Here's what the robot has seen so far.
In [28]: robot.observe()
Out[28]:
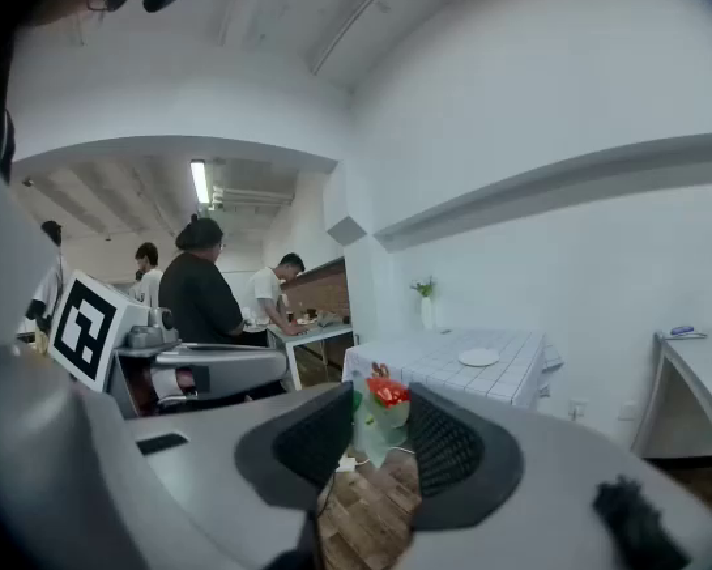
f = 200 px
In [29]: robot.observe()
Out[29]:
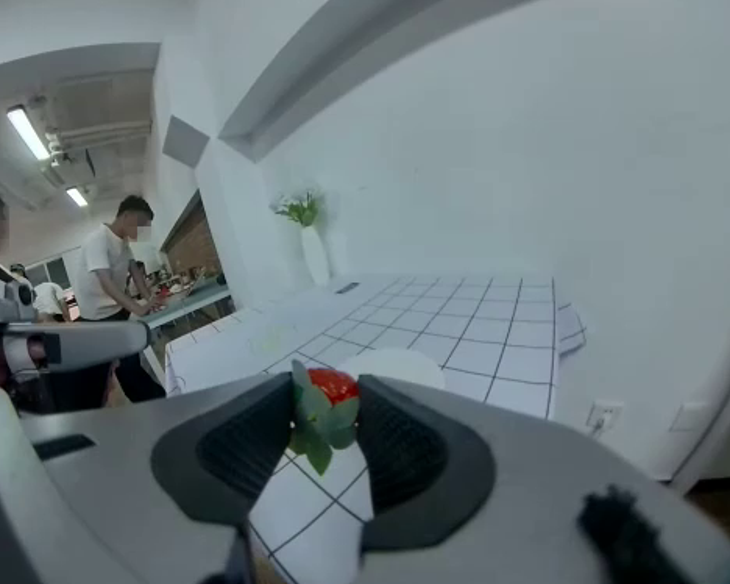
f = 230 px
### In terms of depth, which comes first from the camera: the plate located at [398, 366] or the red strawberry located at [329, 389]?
It's the red strawberry.

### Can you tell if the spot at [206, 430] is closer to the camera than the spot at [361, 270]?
Yes.

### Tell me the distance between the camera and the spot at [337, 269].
85.3 centimetres.

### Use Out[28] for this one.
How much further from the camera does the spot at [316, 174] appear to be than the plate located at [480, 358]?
The gap is 175.1 centimetres.

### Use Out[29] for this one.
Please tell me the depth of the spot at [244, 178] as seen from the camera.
That's 87.5 centimetres.

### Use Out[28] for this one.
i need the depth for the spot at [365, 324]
About 157.9 centimetres from the camera.

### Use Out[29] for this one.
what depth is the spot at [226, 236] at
It's about 96.3 centimetres away.

